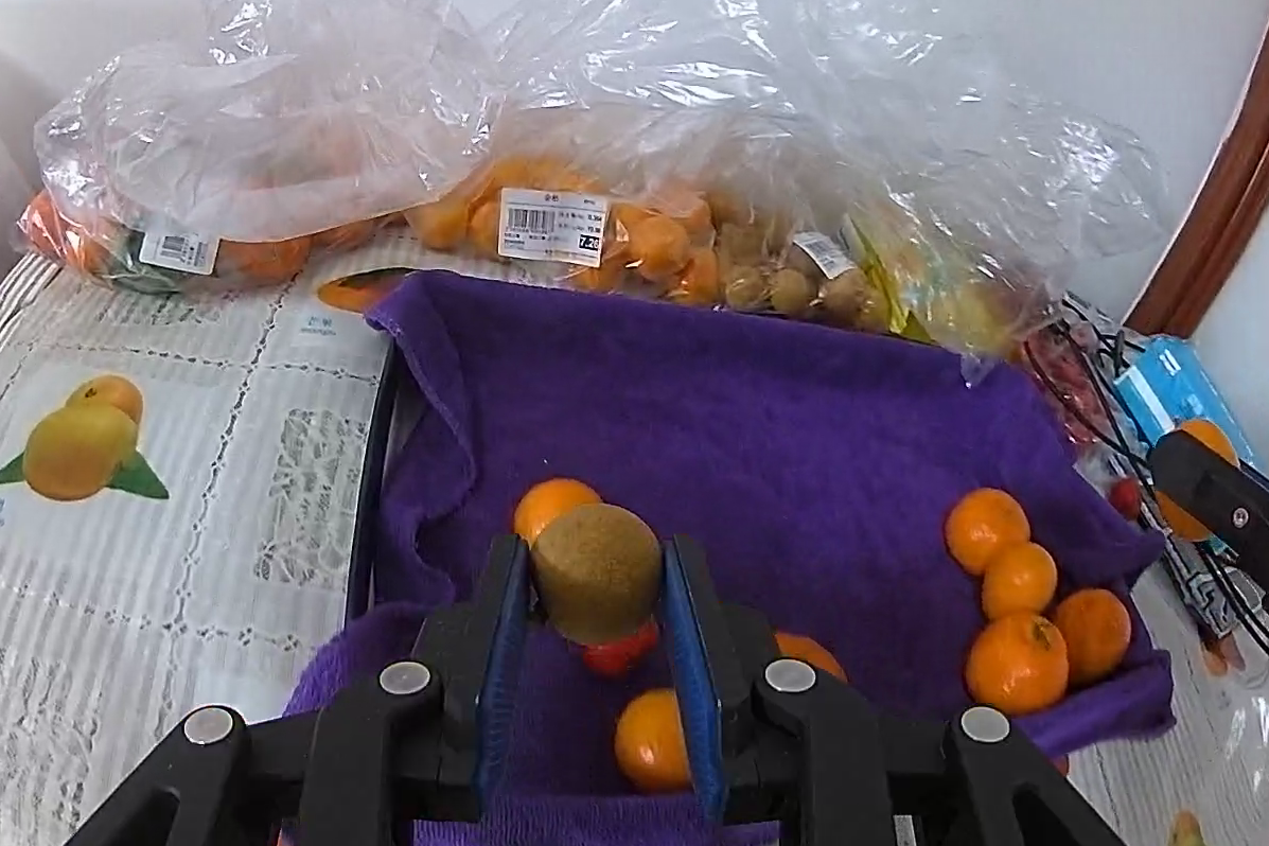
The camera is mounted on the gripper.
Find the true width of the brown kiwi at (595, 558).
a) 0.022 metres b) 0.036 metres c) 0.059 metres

a

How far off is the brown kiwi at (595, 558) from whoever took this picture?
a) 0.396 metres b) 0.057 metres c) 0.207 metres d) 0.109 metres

d

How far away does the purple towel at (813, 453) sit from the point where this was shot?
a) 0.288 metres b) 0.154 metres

a

